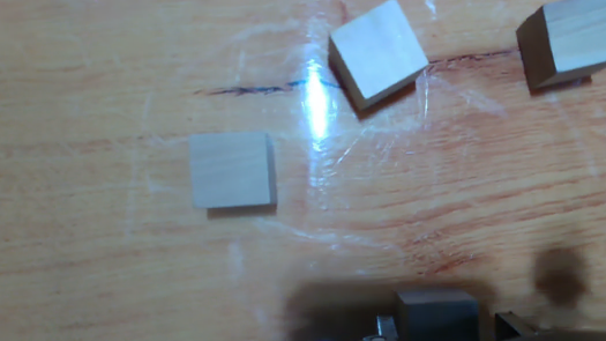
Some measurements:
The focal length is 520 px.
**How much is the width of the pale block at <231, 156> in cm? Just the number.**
3.2

